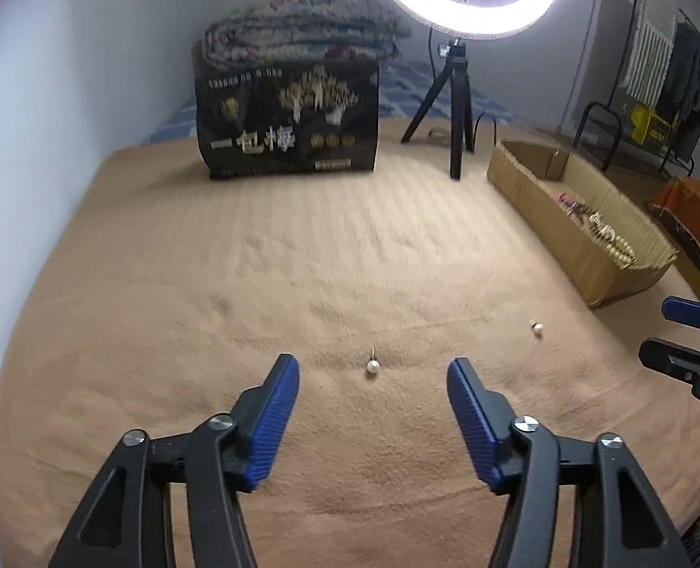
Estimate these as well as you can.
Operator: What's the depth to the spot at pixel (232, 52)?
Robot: That's 31.3 inches.
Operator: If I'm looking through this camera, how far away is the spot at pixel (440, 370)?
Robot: I'd say 8.4 inches.
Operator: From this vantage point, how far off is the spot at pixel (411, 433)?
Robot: 7.3 inches.
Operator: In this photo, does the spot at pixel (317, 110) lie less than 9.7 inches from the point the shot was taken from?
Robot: No
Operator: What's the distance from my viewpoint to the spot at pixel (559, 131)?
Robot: About 65.2 inches.
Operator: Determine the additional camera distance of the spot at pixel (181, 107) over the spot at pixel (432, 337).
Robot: My estimate is 19.7 inches.
